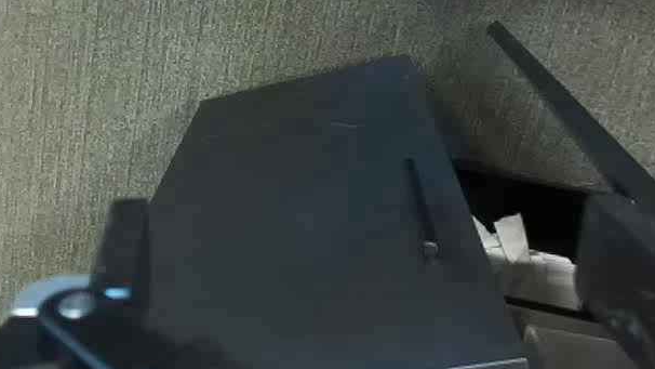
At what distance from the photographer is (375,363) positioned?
0.50 meters

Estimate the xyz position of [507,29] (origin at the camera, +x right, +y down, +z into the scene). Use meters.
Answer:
(0.261, -0.228, 1.197)

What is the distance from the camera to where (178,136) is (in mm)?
1286

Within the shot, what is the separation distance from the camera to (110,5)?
120.4cm

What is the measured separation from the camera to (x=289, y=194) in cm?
78.8

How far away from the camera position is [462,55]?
122.5 cm

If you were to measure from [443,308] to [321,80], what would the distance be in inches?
27.80

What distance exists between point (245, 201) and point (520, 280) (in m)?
0.50

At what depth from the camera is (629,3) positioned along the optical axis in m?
1.19

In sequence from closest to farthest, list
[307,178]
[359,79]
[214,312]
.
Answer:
[214,312] < [307,178] < [359,79]

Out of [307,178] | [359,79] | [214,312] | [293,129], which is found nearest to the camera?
[214,312]

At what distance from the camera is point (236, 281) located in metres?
0.63

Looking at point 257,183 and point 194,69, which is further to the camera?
point 194,69

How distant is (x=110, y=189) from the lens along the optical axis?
4.350ft

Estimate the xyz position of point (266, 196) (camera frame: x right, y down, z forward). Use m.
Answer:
(-0.062, 0.012, 0.794)

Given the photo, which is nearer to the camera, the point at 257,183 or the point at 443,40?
the point at 257,183

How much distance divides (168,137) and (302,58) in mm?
259

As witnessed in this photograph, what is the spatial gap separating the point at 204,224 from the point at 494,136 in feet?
2.15

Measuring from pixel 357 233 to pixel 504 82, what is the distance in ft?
2.12

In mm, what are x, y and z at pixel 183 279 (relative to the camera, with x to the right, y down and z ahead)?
(-119, 78, 648)

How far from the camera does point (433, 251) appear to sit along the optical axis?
2.019ft

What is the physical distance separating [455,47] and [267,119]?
338 millimetres

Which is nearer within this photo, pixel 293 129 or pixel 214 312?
pixel 214 312
